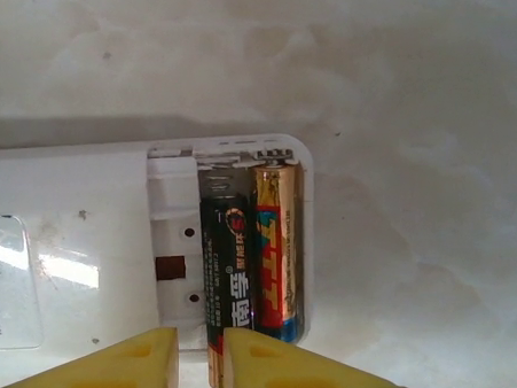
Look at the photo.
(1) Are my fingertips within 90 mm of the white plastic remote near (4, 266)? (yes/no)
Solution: yes
